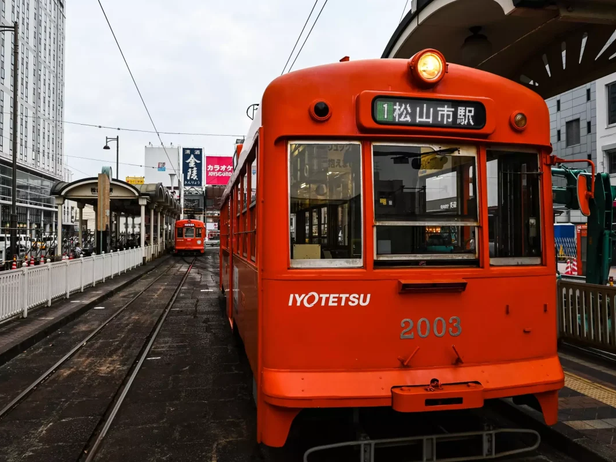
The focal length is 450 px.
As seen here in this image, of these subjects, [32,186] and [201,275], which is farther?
[32,186]

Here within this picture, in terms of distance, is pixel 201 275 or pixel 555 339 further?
pixel 201 275

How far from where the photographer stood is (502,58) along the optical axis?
6591mm

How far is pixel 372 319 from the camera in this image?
3.05 metres

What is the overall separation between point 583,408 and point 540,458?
985 mm

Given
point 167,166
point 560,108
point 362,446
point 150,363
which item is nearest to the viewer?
point 362,446

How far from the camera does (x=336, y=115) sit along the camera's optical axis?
121 inches

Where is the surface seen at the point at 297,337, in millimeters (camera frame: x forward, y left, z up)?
(3018, 73, -714)

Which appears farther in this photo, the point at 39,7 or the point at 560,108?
the point at 39,7

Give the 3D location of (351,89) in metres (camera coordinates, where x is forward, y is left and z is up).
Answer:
(3.10, -0.30, 0.98)

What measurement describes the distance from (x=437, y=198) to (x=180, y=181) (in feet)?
151

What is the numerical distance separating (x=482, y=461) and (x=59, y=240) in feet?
66.1

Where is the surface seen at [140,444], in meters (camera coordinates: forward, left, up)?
(3.81, 1.41, -1.80)

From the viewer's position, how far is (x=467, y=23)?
5.81 metres

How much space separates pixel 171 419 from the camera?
434 centimetres

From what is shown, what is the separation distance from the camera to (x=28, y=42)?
41.5 m

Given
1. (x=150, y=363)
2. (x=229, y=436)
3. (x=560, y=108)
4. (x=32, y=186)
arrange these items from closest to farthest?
(x=229, y=436), (x=150, y=363), (x=560, y=108), (x=32, y=186)

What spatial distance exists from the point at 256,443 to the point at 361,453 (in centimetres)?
127

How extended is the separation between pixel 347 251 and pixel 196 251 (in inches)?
1276

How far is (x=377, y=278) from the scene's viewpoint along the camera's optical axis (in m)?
3.05

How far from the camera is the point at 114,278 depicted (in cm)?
1651

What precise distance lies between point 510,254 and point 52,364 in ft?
19.7

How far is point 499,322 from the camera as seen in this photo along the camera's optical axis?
322 centimetres
